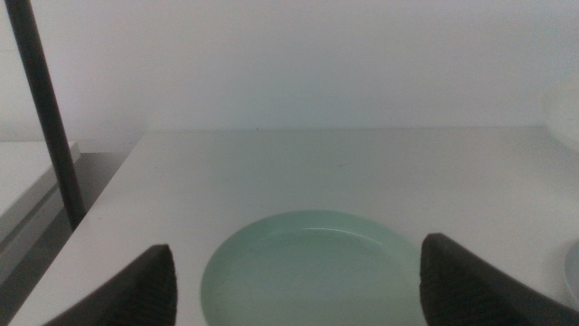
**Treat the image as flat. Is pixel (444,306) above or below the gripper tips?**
Below

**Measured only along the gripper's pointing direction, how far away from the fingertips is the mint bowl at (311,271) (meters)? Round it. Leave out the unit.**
0.20

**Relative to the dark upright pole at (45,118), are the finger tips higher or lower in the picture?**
Lower

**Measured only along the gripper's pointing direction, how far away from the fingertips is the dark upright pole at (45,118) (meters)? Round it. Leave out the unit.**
0.28

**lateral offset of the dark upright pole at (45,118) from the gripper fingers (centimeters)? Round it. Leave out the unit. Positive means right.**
-23

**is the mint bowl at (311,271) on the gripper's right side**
Yes

